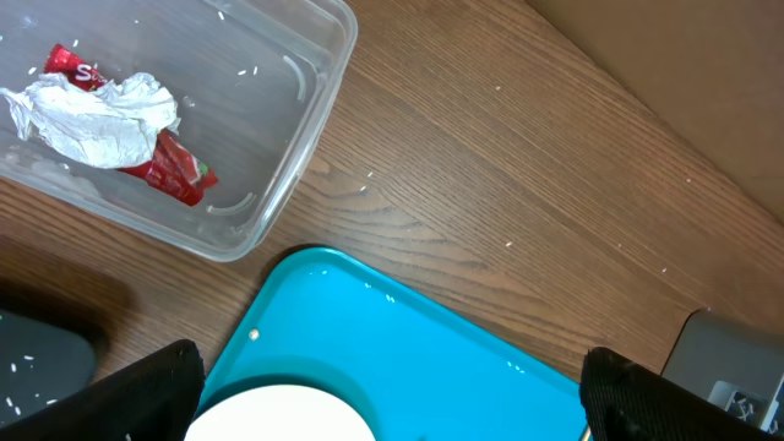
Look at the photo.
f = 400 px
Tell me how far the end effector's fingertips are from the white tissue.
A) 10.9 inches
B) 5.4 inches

A

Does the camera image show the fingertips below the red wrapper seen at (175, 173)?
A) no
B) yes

B

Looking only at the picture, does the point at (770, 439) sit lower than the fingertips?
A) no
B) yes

B

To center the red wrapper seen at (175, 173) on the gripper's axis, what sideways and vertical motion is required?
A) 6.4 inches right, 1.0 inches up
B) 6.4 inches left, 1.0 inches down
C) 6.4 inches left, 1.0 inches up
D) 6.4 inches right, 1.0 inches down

B

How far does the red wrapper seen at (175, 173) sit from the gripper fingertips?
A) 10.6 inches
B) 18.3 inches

A

